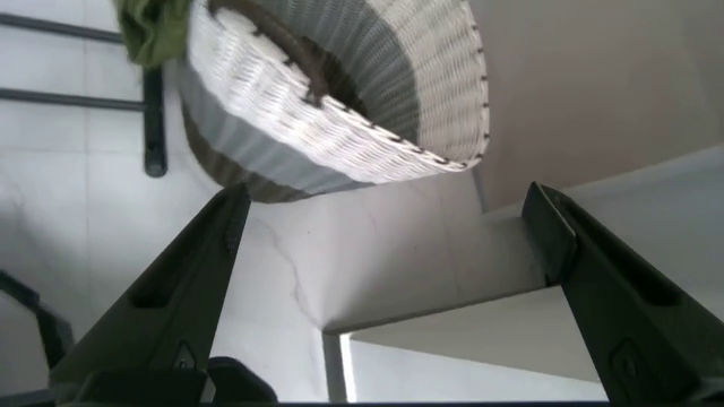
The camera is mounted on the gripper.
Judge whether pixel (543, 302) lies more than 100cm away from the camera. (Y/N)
N

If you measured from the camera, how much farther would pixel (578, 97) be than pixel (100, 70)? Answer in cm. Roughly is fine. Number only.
17

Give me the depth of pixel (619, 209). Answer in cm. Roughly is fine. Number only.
86

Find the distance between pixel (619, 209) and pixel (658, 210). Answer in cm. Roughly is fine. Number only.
8

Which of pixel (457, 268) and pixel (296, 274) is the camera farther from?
pixel (457, 268)

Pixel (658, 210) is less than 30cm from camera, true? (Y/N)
N

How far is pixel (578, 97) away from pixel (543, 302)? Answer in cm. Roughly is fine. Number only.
50

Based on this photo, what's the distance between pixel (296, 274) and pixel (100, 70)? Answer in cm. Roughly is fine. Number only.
56

